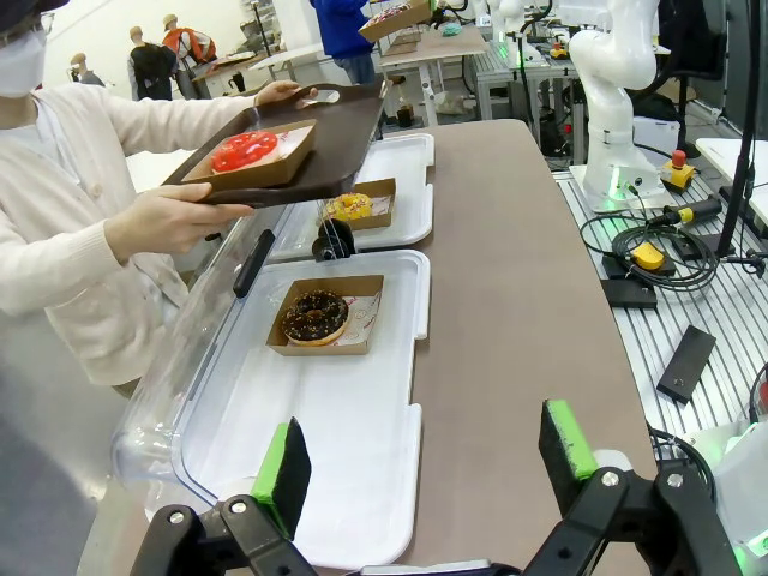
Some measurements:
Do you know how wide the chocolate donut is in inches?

3.5 in

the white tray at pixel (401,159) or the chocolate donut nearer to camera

the chocolate donut

